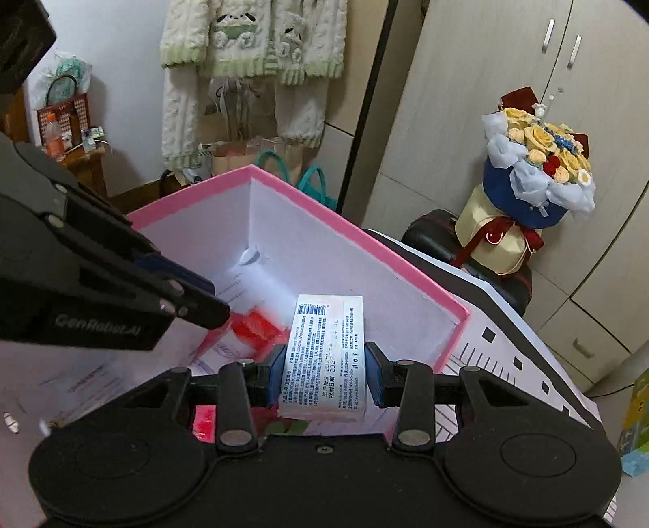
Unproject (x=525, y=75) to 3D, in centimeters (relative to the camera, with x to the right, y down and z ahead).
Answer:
(48.2, -49.5, 47.0)

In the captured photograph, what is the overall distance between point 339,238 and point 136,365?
19.1 centimetres

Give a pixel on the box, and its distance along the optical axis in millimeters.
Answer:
(343, 224), 204 millimeters

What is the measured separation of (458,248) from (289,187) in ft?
1.804

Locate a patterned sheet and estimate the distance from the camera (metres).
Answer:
[506,337], 0.319 metres

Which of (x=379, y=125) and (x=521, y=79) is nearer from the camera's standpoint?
(x=521, y=79)

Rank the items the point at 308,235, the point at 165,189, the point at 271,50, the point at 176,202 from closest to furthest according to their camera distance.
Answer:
1. the point at 176,202
2. the point at 308,235
3. the point at 271,50
4. the point at 165,189

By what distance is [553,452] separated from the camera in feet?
0.136

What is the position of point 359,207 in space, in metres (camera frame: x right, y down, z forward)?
(0.125, -0.259, 1.018)

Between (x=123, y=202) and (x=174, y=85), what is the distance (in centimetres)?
88.6

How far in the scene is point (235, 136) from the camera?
1.259 m

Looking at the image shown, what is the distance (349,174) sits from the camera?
712 millimetres

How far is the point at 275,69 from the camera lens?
70.5cm

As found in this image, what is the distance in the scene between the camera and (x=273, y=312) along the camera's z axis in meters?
0.273

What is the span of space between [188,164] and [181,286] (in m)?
0.874

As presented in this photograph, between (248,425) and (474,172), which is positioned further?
(474,172)

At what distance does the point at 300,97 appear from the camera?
908mm

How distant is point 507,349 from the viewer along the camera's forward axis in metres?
0.307

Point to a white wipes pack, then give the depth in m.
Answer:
(324, 358), 0.136 m

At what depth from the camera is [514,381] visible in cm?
27.2
